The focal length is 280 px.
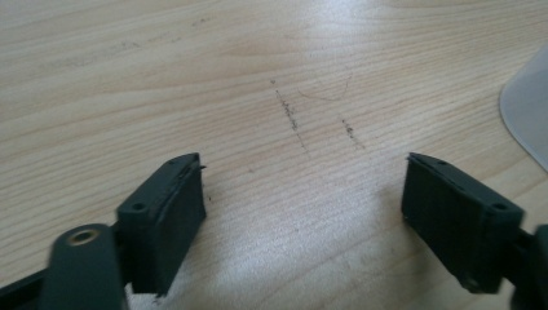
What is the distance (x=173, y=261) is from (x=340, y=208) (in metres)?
0.06

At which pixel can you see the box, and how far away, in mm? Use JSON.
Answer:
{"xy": [526, 109], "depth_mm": 120}

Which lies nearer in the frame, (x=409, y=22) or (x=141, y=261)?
(x=141, y=261)

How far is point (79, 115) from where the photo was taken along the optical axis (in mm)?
125

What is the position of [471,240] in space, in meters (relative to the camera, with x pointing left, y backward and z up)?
(-0.047, -0.066, -0.020)

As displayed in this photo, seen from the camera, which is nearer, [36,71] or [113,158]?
[113,158]

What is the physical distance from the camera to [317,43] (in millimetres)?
144

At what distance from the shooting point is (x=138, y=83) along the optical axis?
0.436 feet

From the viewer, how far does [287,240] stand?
99 millimetres

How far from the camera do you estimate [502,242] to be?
0.206ft

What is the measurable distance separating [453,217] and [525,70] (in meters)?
0.11

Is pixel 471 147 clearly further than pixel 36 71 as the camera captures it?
No

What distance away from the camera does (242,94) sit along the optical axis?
0.13m

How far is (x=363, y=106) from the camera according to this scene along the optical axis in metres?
0.13

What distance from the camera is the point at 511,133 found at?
11.8 cm

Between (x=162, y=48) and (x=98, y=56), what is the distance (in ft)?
0.10

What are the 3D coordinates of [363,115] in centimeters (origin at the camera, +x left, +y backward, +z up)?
(-3.9, -12.3, 1.7)

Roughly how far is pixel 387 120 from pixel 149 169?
102mm
